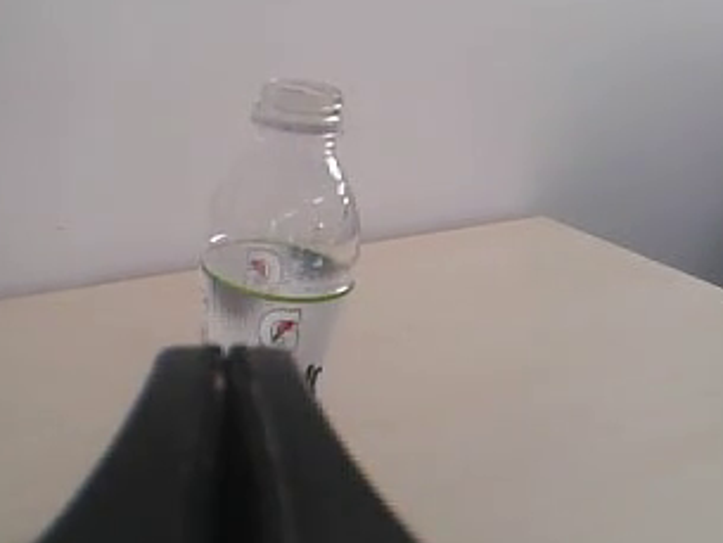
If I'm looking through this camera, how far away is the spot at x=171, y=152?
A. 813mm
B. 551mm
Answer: A.
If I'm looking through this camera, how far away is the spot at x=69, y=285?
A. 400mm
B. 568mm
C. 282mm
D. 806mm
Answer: D.
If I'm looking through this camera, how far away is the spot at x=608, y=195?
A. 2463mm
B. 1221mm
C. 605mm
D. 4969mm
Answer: B.
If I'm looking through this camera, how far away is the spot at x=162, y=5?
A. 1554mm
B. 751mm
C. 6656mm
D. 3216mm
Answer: B.
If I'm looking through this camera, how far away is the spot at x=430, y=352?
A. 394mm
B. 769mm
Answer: B.
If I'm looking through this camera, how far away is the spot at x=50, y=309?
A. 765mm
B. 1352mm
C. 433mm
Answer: A.
